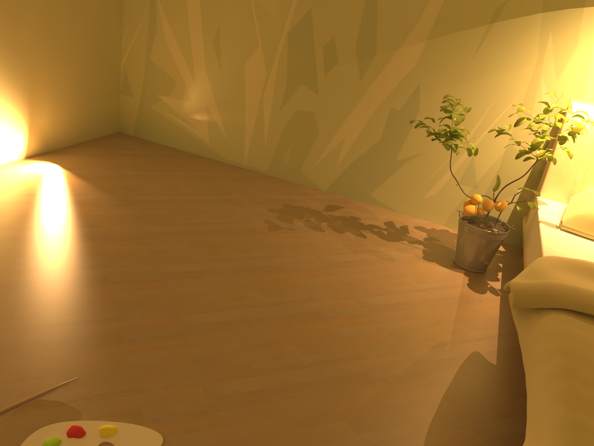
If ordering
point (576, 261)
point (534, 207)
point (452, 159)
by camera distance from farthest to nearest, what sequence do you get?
1. point (452, 159)
2. point (534, 207)
3. point (576, 261)

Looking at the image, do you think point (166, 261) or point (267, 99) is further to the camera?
point (267, 99)

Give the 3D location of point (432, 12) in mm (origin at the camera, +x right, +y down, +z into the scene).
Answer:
(745, -1157, 3088)

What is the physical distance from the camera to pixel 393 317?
2366 millimetres

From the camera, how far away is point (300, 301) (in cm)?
235

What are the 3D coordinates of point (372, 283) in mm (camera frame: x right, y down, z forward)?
(351, 281, 2610)

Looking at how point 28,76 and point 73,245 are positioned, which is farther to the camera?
point 28,76

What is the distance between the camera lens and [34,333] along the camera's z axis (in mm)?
1872

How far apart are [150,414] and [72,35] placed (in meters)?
2.60

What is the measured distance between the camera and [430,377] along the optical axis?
2.03m

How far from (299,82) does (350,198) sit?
795 millimetres

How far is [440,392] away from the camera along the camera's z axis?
1957 millimetres

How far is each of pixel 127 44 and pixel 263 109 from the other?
3.52 ft

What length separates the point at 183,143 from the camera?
154 inches

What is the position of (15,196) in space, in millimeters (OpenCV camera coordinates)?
(-1421, -132, 2800)

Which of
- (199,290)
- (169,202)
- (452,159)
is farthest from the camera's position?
(452,159)

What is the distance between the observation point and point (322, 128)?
3.52 m

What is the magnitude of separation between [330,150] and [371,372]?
1.85 m

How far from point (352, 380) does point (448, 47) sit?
79.9 inches

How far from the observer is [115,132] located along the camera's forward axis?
4038mm

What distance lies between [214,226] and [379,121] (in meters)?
1.23

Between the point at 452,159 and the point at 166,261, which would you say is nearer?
the point at 166,261

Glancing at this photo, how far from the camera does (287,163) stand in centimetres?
368
